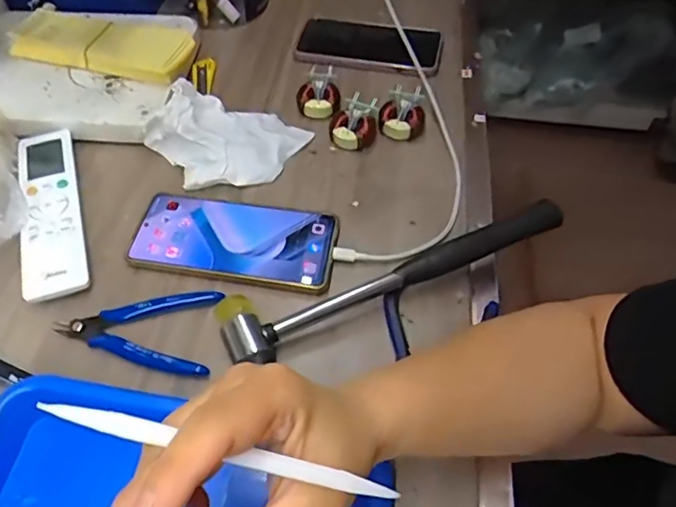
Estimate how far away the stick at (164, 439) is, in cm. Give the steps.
Edge pixels: (36, 404), (399, 498)
Real size parallel to the image plane ≈ 13.4 cm
Size in the image = √((399 - 36)² + (498 - 404)²) = 375 px
Focal length ≈ 540 px
Depth = focal length × real size / size in the image = 540 × 13.4 / 375 = 19.3 cm
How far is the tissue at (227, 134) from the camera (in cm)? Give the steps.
Edge pixels: (149, 119), (281, 172)
Real size parallel to the image plane ≈ 13.2 cm
Size in the image = √((281 - 149)² + (172 - 119)²) = 142 px
Depth = focal length × real size / size in the image = 540 × 13.2 / 142 = 50.2 cm
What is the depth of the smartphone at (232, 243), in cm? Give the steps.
Edge pixels: (137, 228), (332, 258)
Real size parallel to the image plane ≈ 16.1 cm
Size in the image = √((332 - 137)² + (258 - 228)²) = 197 px
Depth = focal length × real size / size in the image = 540 × 16.1 / 197 = 44.1 cm
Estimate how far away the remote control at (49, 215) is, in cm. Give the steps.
Edge pixels: (39, 134), (57, 298)
Real size parallel to the image plane ≈ 14.2 cm
Size in the image = √((57 - 39)² + (298 - 134)²) = 165 px
Depth = focal length × real size / size in the image = 540 × 14.2 / 165 = 46.5 cm
